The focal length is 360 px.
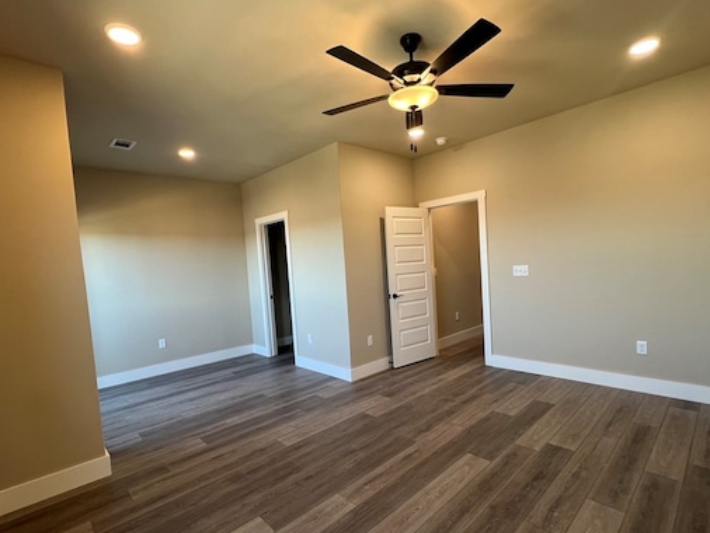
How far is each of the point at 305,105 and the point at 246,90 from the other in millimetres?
527

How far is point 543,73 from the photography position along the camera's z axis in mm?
2917

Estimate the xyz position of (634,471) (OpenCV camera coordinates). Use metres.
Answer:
(1.71, 1.27, 2.14)

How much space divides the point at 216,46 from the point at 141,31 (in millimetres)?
407

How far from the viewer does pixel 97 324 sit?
4.47 meters

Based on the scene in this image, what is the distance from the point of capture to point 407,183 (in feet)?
16.5

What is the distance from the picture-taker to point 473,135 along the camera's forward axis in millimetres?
4269

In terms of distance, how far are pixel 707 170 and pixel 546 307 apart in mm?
1728

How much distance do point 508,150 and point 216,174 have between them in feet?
12.7

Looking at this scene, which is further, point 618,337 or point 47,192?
point 618,337

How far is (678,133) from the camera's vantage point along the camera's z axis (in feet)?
10.2

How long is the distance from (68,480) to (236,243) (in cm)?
390

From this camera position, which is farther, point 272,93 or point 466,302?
point 466,302

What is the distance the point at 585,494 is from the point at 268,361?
427 cm

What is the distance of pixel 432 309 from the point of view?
4954 mm

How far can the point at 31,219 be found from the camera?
2.27 m

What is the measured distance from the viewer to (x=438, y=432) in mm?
2786

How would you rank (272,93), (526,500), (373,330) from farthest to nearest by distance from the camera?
1. (373,330)
2. (272,93)
3. (526,500)

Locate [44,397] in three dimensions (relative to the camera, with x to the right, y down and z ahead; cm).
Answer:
(-201, 85, 227)

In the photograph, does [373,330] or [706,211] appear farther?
[373,330]

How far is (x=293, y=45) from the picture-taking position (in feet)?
7.69

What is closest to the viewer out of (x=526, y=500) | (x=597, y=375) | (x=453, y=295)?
(x=526, y=500)

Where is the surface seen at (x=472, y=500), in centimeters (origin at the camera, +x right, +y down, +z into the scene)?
(67, 134, 198)
